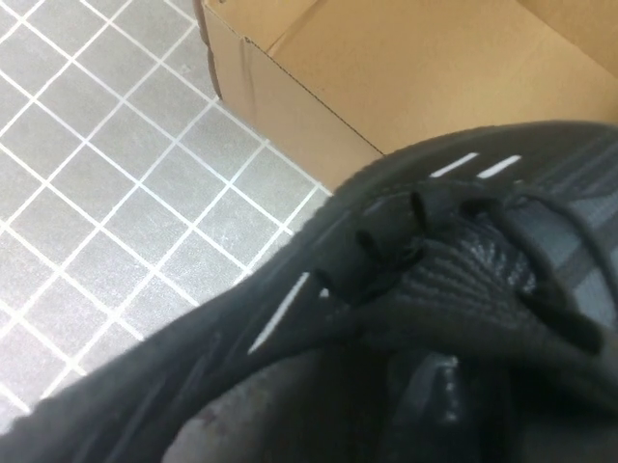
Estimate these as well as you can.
spatial distance the surface at <479, 102> to the box seen at <434, 68> (centimeters)	4.1
spatial distance the surface at <24, 258> to the surface at <278, 192> (centimeters)	17.6
spatial distance the surface at <88, 354> to the surface at <115, 172> (centimeters)	12.5
spatial distance the surface at <151, 300> to the surface at <71, 43> (centimeters)	19.6
the box seen at <434, 68> distance to camera (centimeters)	42.5
the surface at <88, 354> distance to camera (centimeters)	38.1
